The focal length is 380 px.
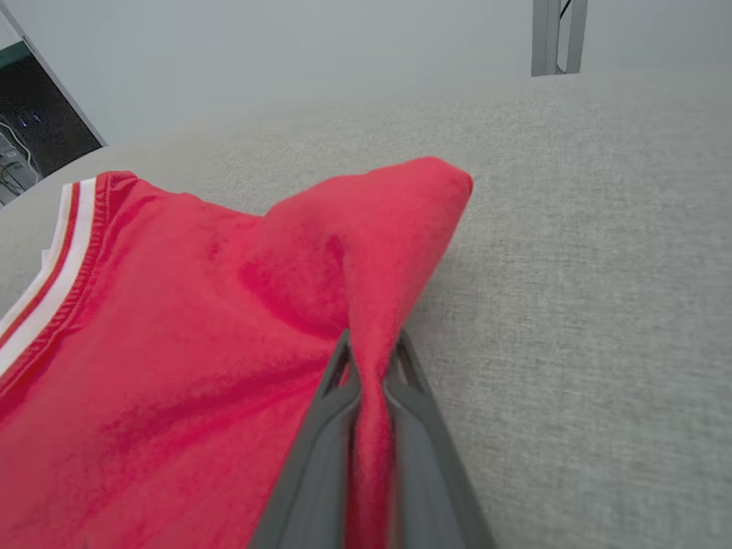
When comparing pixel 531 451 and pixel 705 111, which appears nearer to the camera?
pixel 531 451

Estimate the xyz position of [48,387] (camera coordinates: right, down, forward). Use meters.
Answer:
(-0.129, 0.046, 0.147)

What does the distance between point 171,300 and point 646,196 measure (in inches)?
7.95

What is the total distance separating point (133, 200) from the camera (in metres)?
0.205

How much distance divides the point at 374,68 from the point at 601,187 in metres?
0.543

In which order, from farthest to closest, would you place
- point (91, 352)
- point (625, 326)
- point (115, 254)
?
1. point (115, 254)
2. point (91, 352)
3. point (625, 326)

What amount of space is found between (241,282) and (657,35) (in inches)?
24.25

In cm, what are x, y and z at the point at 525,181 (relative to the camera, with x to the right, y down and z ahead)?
(7.8, -4.6, 18.7)

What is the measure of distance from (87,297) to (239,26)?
63.2 centimetres

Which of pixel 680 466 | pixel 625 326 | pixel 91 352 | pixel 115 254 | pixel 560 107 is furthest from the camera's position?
pixel 560 107

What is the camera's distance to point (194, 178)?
0.312m

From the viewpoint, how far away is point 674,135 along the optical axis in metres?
0.188

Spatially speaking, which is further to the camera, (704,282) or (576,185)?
(576,185)

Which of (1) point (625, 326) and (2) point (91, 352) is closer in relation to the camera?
(1) point (625, 326)

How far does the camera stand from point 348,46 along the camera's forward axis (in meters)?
0.611

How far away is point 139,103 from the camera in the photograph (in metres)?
0.826

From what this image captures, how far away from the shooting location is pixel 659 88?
23.1 cm

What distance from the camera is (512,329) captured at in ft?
0.422

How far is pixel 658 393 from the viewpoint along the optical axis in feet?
0.338

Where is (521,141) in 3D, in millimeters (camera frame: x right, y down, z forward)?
(88, -75, 218)

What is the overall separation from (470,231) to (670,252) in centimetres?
7.4

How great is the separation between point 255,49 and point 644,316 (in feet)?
2.388

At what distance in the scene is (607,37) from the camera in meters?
0.505
